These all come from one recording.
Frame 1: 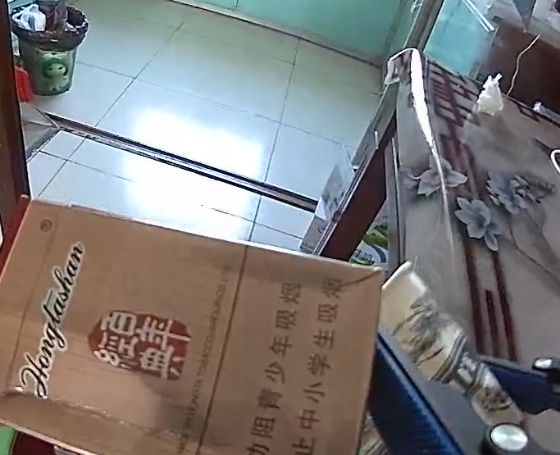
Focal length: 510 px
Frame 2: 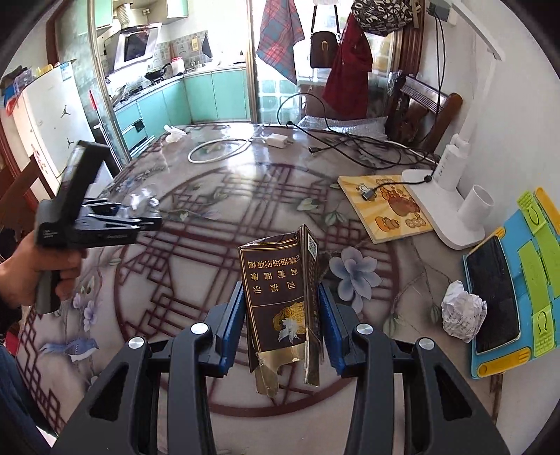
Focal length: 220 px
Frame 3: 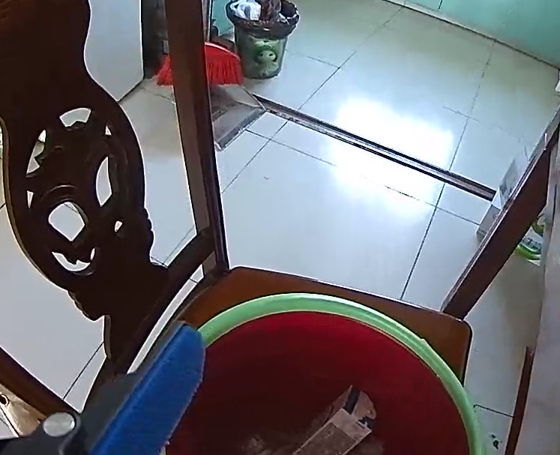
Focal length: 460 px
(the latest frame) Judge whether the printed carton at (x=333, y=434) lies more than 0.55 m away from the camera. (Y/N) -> N
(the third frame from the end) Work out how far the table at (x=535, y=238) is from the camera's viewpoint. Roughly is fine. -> 0.5 m, roughly.
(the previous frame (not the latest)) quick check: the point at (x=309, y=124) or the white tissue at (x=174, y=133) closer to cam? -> the white tissue at (x=174, y=133)
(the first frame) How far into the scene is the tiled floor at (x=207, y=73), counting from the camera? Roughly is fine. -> The depth is 2.1 m.
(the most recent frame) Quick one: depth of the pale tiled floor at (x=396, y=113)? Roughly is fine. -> That's 1.7 m.
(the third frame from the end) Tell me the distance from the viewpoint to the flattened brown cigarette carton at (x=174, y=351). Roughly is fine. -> It's 0.1 m away.
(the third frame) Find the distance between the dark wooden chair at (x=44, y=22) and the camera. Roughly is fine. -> 0.3 m, roughly.
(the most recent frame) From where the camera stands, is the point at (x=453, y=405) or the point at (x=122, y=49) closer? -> Closer: the point at (x=453, y=405)
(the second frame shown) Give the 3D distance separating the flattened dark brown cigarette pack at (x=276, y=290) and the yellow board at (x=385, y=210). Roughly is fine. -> It comes to 0.3 m.
